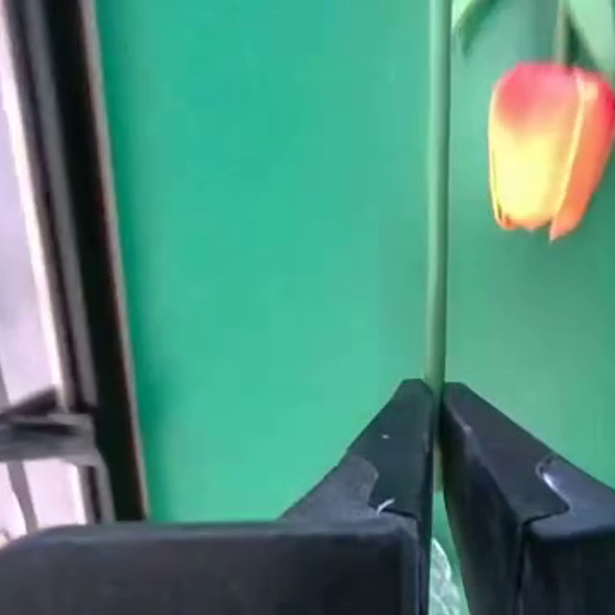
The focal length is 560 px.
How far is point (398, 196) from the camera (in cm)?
18.9
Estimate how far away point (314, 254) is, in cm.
20.6
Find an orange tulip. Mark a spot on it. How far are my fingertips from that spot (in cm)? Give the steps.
Where the fingertips would meet: pixel (435, 411), depth ≈ 11.0 cm
Orange tulip: pixel (555, 101), depth ≈ 14.2 cm
Forward = object depth − fingertip depth = 14.2 − 11.0 = 3.2 cm
Right of the fingertips ≈ 3.4 cm
Down from the fingertips ≈ -7.3 cm
Straight-line distance = √(forward² + right² + down²) = √(3.2² + 3.4² + (-7.3)²) = 8.7 cm
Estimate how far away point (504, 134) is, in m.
0.150
